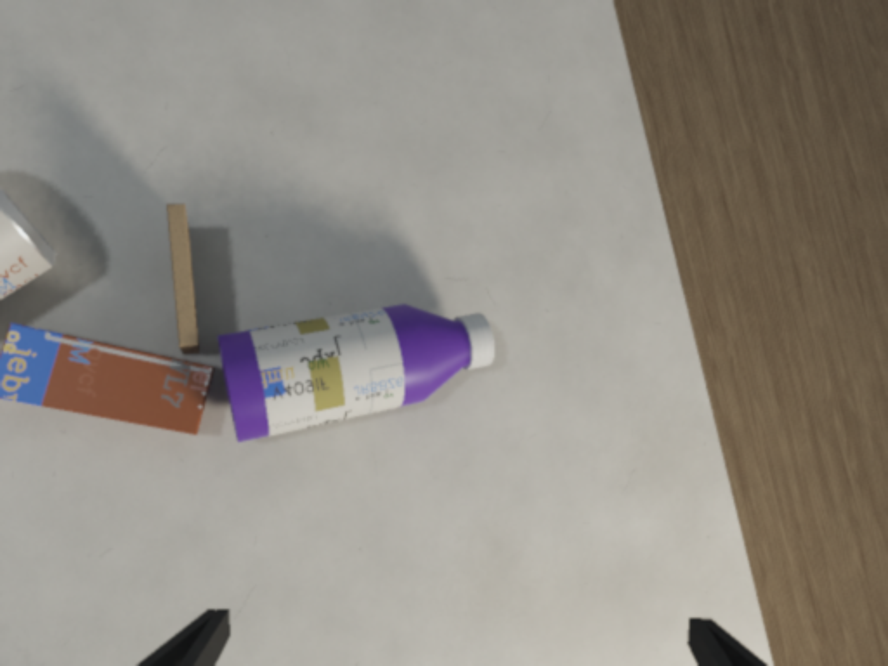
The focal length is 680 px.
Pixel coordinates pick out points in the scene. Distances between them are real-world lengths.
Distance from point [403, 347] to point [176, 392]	112 millimeters
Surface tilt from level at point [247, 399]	17°
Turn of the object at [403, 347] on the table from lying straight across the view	12°
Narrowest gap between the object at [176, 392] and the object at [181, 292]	4 millimeters
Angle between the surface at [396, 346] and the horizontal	8°
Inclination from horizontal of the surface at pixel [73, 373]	0°
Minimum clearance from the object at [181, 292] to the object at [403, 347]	9 millimeters
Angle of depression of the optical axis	70°
